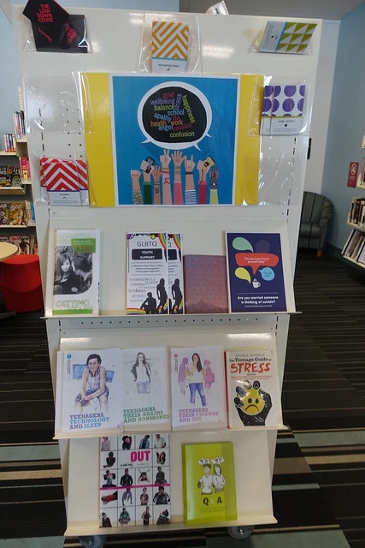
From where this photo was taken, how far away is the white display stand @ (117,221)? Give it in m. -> 1.37 m
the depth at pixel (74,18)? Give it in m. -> 1.22 m
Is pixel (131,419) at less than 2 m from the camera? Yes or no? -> yes
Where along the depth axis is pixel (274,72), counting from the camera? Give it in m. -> 1.30 m
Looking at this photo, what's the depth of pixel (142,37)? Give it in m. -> 1.25 m
